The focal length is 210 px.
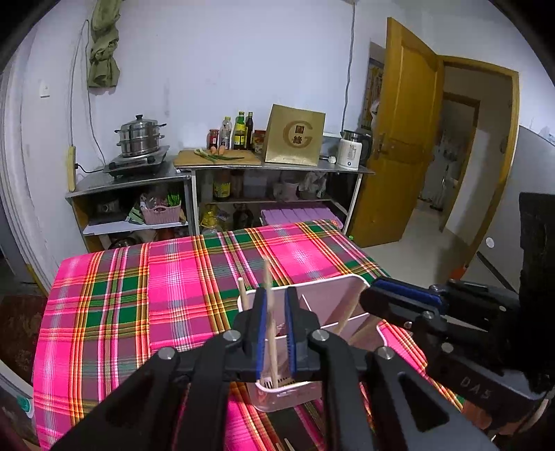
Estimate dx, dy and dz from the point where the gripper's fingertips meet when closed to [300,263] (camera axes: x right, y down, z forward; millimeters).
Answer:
(57, 20, 336)

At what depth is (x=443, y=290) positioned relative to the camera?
0.115 metres

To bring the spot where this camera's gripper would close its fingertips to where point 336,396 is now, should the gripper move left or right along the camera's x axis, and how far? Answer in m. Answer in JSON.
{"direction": "right", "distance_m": 0.018}

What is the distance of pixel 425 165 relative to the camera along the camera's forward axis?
1.529 meters

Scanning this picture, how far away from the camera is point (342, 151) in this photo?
116.9 cm

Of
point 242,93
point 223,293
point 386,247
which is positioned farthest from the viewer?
point 386,247

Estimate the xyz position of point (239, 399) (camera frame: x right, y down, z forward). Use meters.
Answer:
(-0.046, 0.210, 0.217)

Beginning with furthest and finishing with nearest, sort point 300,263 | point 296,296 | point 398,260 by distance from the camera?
point 398,260 > point 300,263 > point 296,296

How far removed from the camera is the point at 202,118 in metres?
1.172

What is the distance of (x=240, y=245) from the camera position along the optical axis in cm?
49.8

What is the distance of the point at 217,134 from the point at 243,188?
0.412 metres

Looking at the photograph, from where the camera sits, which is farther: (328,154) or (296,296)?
(328,154)

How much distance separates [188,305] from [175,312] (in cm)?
2.8

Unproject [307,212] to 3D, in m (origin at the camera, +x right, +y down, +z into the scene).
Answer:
(0.233, -0.182, 1.516)

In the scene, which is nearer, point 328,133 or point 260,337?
point 260,337

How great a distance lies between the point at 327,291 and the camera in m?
0.241

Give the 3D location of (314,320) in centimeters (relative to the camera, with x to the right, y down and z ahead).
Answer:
(1.8, 3.7, 9.1)

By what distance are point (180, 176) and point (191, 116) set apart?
556mm

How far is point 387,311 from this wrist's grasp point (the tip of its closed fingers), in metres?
0.072

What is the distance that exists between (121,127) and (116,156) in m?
0.397

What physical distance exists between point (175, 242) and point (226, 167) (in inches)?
23.84

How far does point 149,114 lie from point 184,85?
290 millimetres

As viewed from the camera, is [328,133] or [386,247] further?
[386,247]

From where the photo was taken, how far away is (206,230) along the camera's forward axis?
130.1 cm

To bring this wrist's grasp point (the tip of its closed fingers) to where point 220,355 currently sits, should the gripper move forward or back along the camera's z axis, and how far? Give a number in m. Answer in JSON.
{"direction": "back", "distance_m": 0.064}

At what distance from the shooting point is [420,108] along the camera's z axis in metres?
1.150

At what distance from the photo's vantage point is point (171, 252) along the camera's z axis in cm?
44.1
